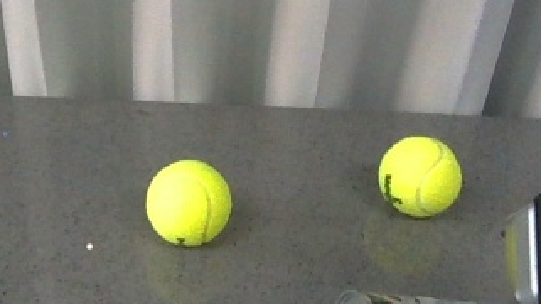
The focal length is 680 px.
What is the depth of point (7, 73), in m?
0.754
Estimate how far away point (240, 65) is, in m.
0.750
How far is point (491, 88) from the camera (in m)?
0.767
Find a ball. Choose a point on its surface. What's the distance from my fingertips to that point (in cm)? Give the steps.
Where the fingertips would meet: pixel (257, 288), depth ≈ 10.2 cm
Ball: pixel (189, 200), depth ≈ 51.1 cm
Forward = object depth − fingertip depth = 51.1 − 10.2 = 40.9 cm
Right of the fingertips ≈ -1.5 cm
Down from the fingertips ≈ 1.9 cm
Distance = √(forward² + right² + down²) = √(40.9² + (-1.5)² + 1.9²) = 41.0 cm
